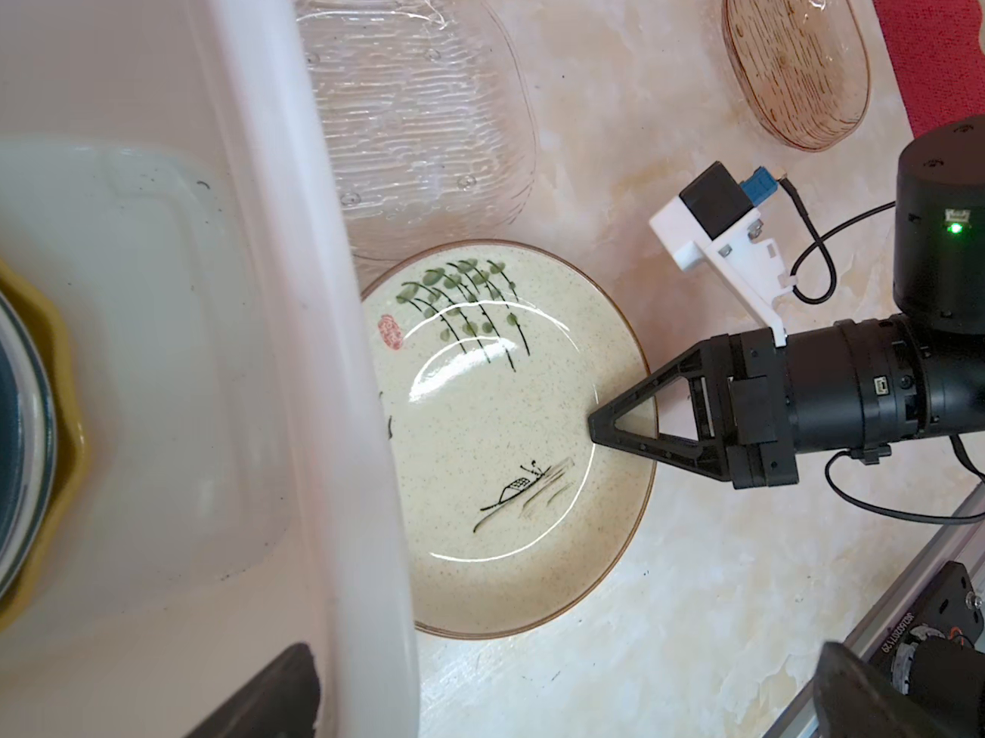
[INFO] end effector to the yellow scalloped plate located at (68, 404) axial: 10 cm
[INFO] sideways offset of the yellow scalloped plate located at (68, 404) from fingertips: 18 cm left
